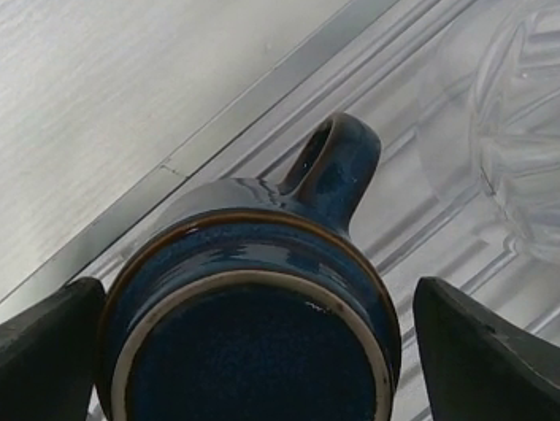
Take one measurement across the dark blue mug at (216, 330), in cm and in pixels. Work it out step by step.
Physical size: about 5.7 cm
Edges: (100, 343), (395, 312)
Size in pixels = sqrt((395 - 100)^2 + (343 - 312)^2) = 297 px
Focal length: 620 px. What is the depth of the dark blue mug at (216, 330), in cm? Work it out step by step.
Depth = focal length * physical size / size in pixels = 620 * 5.7 / 297 = 11.9 cm
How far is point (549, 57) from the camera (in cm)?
12.7
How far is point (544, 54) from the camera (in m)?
0.13
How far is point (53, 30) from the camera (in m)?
0.22
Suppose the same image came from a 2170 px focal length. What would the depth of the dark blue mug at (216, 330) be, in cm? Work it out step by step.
Depth = focal length * physical size / size in pixels = 2170 * 5.7 / 297 = 41.6 cm
